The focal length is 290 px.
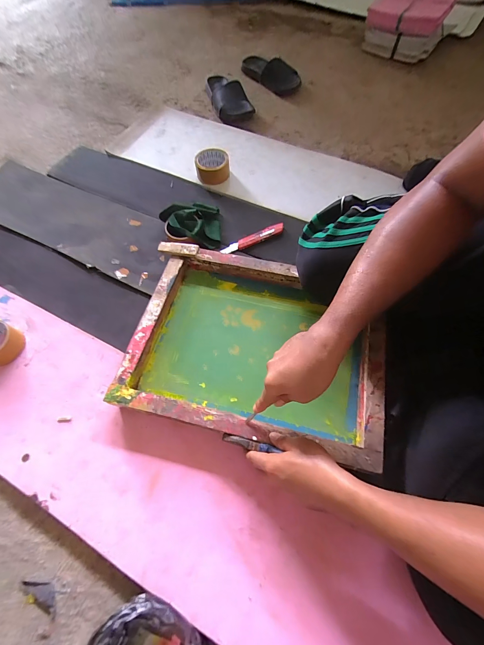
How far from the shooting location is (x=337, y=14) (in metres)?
1.24

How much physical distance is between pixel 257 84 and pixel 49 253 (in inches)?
36.32

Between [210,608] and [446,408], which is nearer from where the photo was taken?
[210,608]

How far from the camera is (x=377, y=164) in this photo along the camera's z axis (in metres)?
0.83

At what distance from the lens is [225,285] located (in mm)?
640

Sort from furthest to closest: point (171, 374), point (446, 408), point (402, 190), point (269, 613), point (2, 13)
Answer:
point (2, 13), point (402, 190), point (171, 374), point (446, 408), point (269, 613)

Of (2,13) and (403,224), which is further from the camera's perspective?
(2,13)

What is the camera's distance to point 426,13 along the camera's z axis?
101.0 centimetres

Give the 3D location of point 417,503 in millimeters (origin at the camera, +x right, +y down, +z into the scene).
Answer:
(200, 206, 325)

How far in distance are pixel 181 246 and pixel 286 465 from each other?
47.3 centimetres

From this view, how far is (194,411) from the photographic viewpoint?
0.48 m

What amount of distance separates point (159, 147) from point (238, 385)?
792 millimetres

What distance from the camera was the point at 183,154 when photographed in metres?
0.84

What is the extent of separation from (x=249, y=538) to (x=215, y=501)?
7.3 centimetres

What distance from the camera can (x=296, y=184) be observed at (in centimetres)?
80.6

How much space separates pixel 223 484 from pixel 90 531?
0.21 metres

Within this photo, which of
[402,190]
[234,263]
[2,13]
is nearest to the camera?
[234,263]

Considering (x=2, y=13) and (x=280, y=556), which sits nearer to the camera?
(x=280, y=556)

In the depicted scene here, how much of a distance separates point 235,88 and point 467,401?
1067 millimetres

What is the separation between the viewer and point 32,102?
39.08 inches

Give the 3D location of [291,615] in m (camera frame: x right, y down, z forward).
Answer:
(0.067, 0.394, 0.383)

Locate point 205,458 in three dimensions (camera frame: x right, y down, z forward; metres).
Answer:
(-0.063, 0.231, 0.486)

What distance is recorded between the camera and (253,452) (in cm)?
43.6
